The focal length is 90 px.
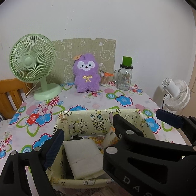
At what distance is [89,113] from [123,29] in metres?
0.567

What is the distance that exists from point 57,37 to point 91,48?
0.225 m

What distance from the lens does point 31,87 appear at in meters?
0.520

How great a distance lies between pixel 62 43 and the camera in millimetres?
455

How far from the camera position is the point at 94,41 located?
19.14 inches

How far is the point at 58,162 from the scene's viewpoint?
0.124 m

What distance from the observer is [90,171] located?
118 mm

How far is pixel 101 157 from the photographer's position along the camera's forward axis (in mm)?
148

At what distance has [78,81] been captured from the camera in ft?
1.531

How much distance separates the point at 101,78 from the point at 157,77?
53.1 centimetres

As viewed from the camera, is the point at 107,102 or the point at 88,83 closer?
the point at 107,102

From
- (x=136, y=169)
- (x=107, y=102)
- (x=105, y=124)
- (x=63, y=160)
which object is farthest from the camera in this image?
(x=107, y=102)

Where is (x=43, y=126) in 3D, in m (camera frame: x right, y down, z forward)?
(-0.197, 0.100, 0.279)

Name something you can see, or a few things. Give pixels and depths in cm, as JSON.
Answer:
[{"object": "purple plush toy", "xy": [87, 74], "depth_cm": 46.4}, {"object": "white folded cloth", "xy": [81, 155], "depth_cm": 14.6}, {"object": "yellow cartoon-print box", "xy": [93, 119], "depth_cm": 21.7}]

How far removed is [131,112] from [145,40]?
1.968 ft

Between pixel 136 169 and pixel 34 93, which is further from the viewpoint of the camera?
pixel 34 93

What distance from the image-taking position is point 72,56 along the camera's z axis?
20.20 inches

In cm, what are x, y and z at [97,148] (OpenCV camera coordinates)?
(-0.1, 10.4, 17.4)
